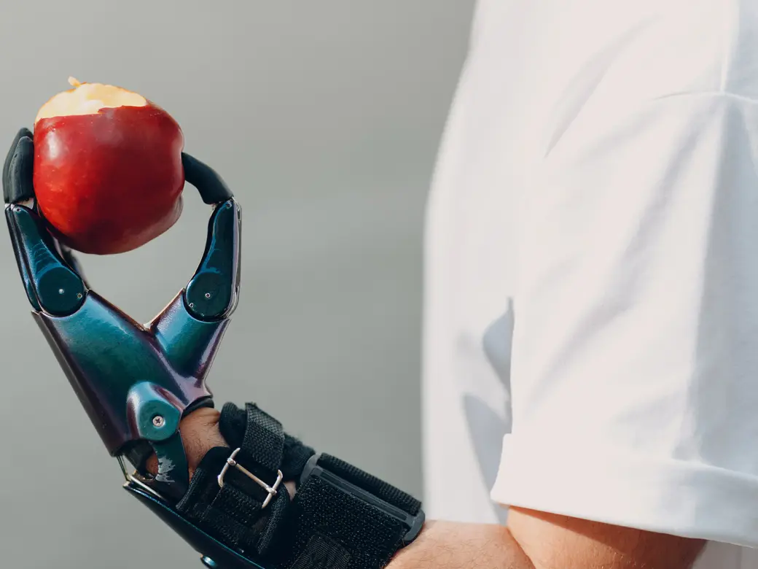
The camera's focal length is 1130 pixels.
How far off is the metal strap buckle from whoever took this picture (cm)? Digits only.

53.3

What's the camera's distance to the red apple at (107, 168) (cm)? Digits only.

52.1

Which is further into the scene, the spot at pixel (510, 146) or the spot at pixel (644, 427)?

spot at pixel (510, 146)

